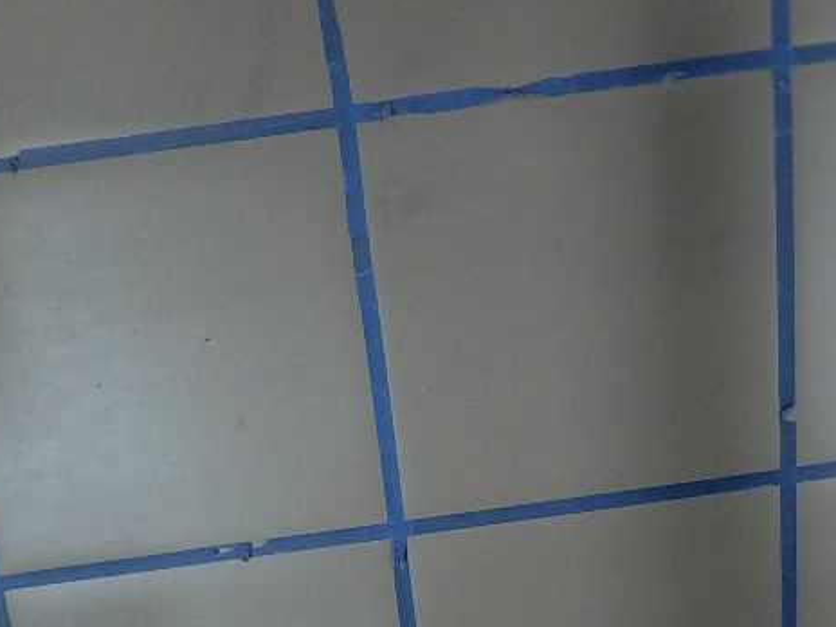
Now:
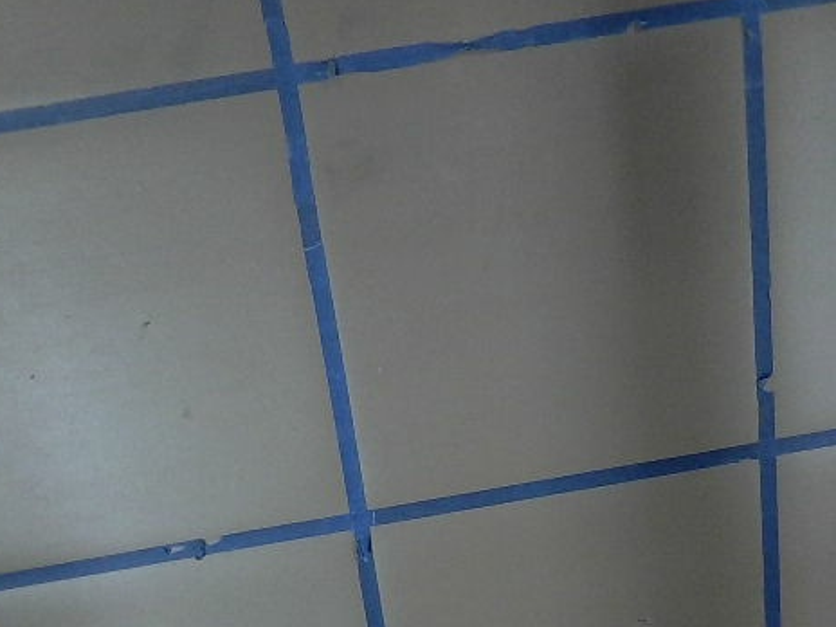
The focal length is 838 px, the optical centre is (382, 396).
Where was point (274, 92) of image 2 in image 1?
[334, 130]
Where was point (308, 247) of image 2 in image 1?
[359, 273]
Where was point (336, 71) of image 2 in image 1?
[391, 112]
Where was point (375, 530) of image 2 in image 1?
[411, 540]
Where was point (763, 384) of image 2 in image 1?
[785, 414]
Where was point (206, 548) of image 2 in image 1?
[252, 550]
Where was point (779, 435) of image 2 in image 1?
[800, 463]
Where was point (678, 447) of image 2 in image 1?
[702, 472]
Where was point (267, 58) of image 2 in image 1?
[328, 99]
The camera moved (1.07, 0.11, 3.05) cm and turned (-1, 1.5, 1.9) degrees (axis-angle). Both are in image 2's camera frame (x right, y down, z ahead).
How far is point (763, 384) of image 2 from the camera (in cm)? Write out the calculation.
In image 1: (785, 414)
Lens distortion: small
Without the rotation = (785, 414) rotated by (1, -1.5, -1.9) degrees = (758, 386)
Parallax in x = 758 - 763 = -5 px, too small to triangulate
Depth ≈ 47.4 cm
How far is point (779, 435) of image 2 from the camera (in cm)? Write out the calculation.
In image 1: (800, 463)
Lens distortion: small
Without the rotation = (800, 463) rotated by (1, -1.5, -1.9) degrees = (774, 434)
Parallax in x = 774 - 779 = -5 px, too small to triangulate
Depth ≈ 48.2 cm
